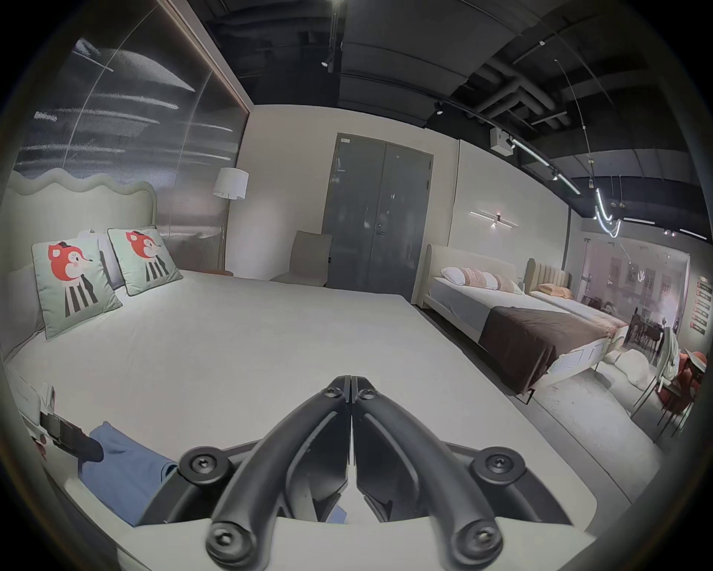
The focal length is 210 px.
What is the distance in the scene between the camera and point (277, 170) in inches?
96.69

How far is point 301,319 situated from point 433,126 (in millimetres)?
3469

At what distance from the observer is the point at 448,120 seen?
2529 millimetres

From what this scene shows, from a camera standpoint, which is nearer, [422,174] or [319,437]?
[319,437]

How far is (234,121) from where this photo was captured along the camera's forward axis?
191.0cm

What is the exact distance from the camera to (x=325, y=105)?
2.29m

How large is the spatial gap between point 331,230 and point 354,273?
0.67 meters

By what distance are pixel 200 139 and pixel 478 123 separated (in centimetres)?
418.8

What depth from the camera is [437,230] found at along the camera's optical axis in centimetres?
295.9

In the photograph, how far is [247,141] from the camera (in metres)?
2.28

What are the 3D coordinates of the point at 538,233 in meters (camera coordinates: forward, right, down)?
(3.174, 3.714, -1.084)

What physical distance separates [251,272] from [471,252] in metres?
3.36

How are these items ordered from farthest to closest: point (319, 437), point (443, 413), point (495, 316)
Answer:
point (495, 316) → point (443, 413) → point (319, 437)

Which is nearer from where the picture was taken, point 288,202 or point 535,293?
point 288,202

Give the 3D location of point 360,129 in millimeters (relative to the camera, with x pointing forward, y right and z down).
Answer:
(2455, 60, -2228)

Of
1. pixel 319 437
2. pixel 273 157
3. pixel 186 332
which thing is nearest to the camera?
pixel 319 437

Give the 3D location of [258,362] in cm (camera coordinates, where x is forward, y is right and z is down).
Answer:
(49.0, -25.6, 19.7)

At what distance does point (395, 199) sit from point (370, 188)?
1.296 feet

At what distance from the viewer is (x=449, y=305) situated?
2.29m

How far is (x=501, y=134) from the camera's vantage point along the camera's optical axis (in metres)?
2.46

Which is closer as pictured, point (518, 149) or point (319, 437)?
point (319, 437)

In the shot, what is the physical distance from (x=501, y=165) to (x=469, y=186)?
966mm

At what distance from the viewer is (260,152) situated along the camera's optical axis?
2.36 metres
